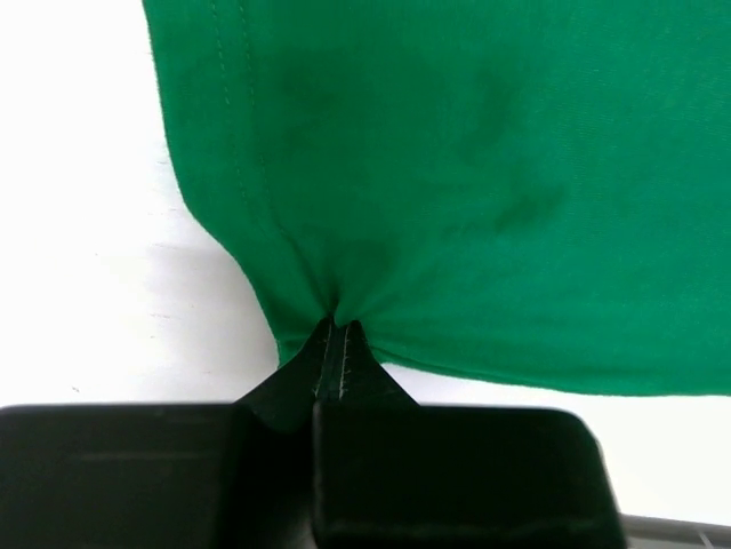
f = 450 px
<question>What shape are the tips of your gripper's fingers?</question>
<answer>They taper to narrow, pointed ends.</answer>
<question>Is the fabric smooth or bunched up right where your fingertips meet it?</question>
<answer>Bunched up</answer>
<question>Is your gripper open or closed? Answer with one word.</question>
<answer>Closed</answer>
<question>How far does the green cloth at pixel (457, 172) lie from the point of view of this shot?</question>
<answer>About 4.4 in.</answer>
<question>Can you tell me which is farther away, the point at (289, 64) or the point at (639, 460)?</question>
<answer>The point at (639, 460).</answer>
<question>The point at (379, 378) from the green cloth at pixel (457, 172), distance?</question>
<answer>About 2.2 in.</answer>
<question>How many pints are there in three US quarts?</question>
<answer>There are six pints in three US quarts.</answer>
